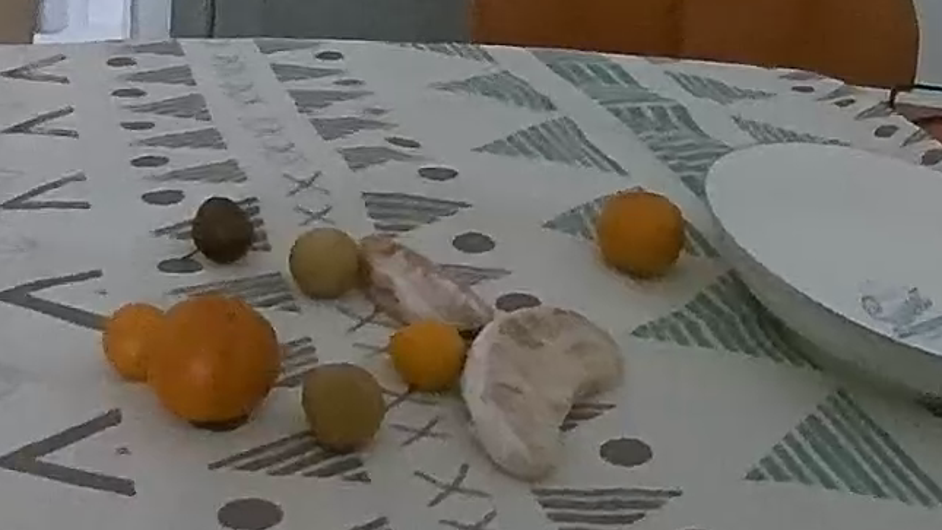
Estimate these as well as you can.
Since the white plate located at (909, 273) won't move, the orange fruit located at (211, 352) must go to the right in the image to meet it.
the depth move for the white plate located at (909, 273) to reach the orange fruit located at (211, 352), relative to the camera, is closer
